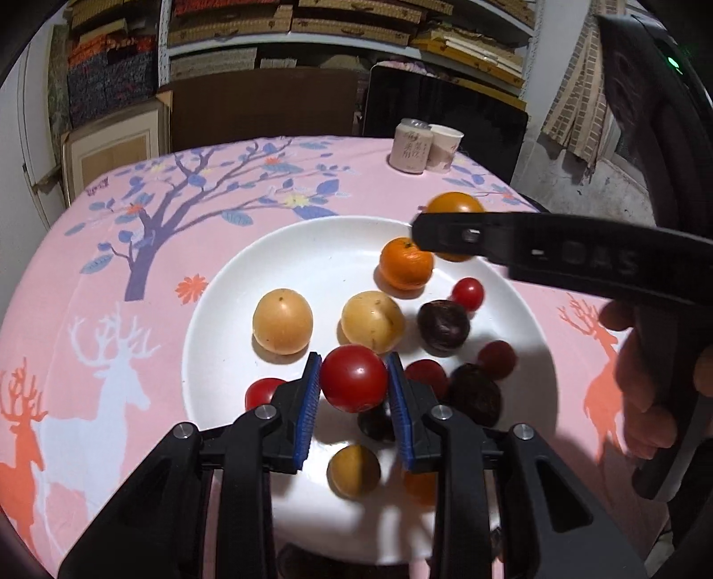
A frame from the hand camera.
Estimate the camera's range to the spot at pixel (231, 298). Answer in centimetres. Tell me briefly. Approximately 18 cm.
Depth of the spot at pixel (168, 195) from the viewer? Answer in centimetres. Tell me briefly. Estimated at 30 cm.
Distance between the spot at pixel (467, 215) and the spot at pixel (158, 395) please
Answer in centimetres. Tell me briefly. 21 cm
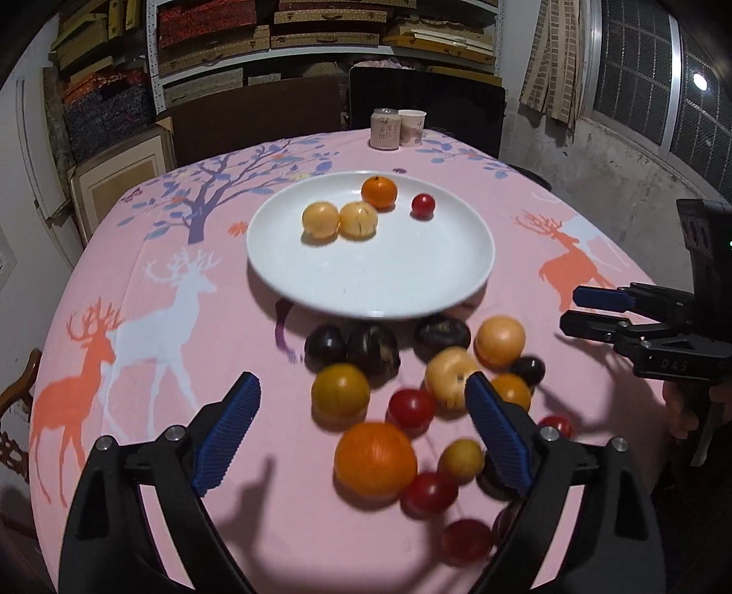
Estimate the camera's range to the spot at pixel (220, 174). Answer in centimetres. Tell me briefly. Approximately 47 cm.
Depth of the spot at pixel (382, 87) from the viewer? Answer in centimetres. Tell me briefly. Estimated at 106 cm.
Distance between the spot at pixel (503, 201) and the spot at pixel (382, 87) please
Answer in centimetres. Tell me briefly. 108 cm
